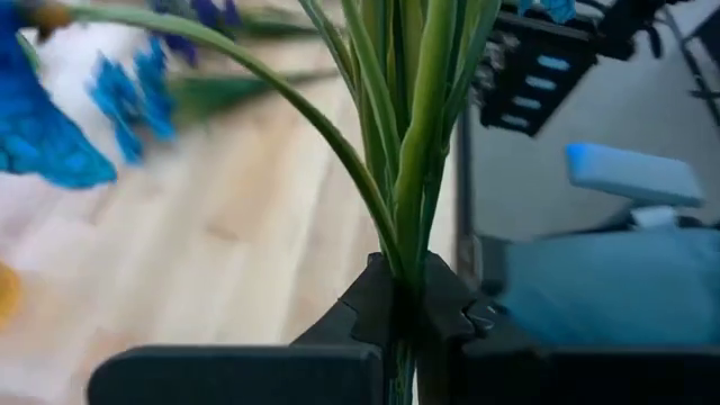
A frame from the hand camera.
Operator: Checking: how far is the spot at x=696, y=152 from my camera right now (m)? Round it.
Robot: ~1.76 metres
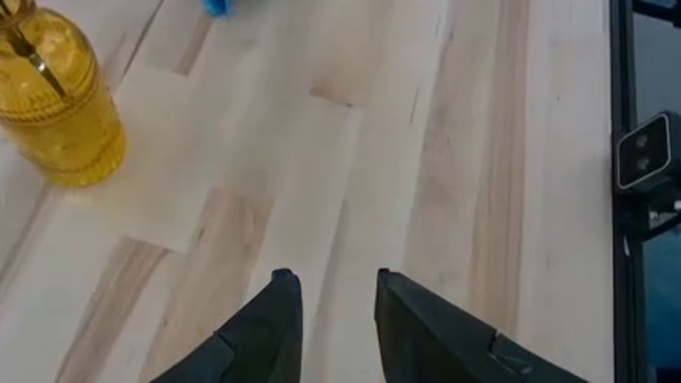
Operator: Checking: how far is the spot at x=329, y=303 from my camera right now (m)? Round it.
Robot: ~0.30 metres
